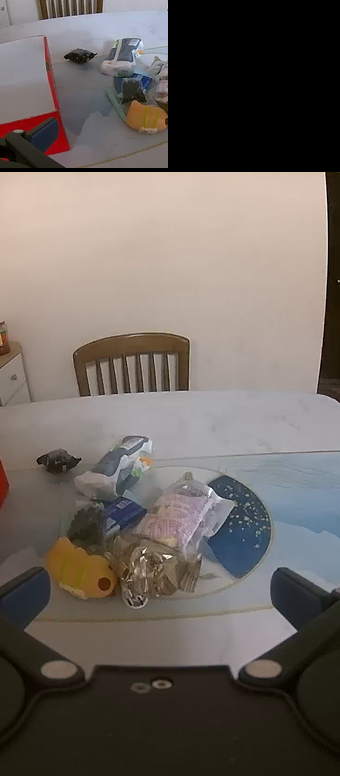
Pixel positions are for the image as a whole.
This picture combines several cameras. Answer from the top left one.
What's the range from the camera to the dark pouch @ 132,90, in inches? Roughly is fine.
The camera is 14 in from the dark pouch @ 132,90.
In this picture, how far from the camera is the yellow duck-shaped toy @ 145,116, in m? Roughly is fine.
Roughly 0.30 m from the viewpoint.
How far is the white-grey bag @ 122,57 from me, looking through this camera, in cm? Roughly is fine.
Around 42 cm.
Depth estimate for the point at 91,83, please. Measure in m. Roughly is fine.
The camera is 0.44 m from the point at 91,83.
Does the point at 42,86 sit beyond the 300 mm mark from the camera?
Yes
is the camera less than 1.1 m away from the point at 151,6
No
